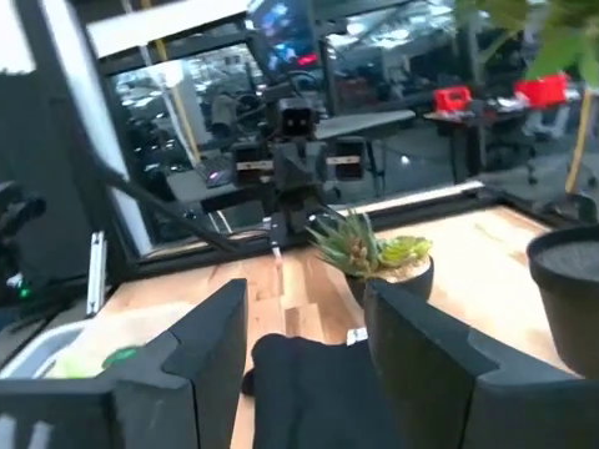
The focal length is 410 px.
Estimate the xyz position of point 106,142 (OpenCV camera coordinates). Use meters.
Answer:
(-1.656, -0.702, 3.370)

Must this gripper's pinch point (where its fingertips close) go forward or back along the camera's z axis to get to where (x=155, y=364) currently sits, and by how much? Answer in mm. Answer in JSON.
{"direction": "back", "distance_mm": 49}

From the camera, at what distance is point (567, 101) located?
2.87 metres

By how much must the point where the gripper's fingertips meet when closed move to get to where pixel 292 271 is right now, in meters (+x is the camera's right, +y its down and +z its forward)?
(-0.015, 0.057, 0.548)

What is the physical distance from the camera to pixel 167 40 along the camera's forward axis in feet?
11.31

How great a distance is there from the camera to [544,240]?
384 mm

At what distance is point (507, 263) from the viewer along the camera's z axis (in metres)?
0.55

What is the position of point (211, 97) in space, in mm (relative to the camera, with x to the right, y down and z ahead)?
(-789, -1134, 3583)

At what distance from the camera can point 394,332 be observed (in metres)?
0.09

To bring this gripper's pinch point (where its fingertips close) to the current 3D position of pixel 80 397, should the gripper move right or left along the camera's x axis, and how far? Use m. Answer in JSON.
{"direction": "left", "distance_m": 0.023}

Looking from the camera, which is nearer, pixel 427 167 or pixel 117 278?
pixel 117 278

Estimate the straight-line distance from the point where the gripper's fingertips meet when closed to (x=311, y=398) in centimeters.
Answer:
27.8

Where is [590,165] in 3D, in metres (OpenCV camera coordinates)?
(2.319, -0.473, 3.362)

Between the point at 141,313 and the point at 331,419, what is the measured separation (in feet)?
0.72

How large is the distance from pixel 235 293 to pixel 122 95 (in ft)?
13.01

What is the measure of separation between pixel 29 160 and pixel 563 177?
14.014 feet

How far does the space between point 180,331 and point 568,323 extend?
13.79 inches

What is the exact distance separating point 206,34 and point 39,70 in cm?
316.9

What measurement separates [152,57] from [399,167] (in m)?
2.38

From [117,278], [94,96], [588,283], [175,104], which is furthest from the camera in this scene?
[175,104]

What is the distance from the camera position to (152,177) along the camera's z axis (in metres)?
3.73

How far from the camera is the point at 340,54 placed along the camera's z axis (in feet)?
11.91

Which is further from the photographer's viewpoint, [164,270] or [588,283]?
[164,270]

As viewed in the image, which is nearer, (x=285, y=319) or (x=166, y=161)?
(x=285, y=319)

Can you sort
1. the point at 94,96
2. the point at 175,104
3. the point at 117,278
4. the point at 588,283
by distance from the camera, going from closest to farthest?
the point at 588,283
the point at 117,278
the point at 94,96
the point at 175,104

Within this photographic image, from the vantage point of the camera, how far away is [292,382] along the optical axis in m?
0.37

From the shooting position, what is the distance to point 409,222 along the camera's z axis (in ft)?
2.51
